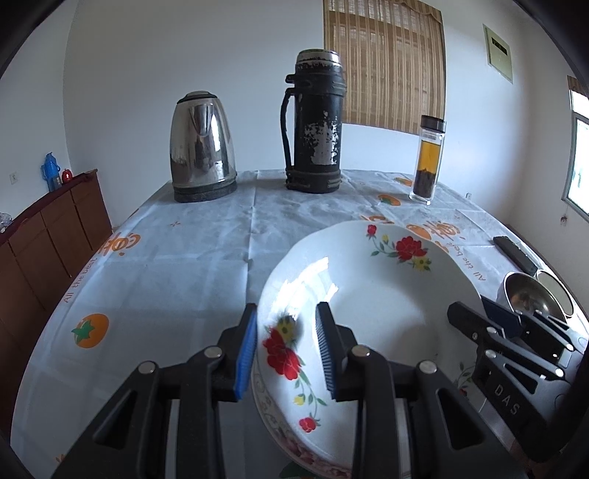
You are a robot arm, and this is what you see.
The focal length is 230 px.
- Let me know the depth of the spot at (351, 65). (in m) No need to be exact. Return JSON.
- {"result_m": 1.3}
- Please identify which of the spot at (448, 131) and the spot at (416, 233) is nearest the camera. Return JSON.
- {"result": "spot at (416, 233)"}
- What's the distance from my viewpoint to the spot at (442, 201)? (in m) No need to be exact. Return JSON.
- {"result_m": 0.5}
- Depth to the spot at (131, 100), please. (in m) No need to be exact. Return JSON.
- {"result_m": 1.2}
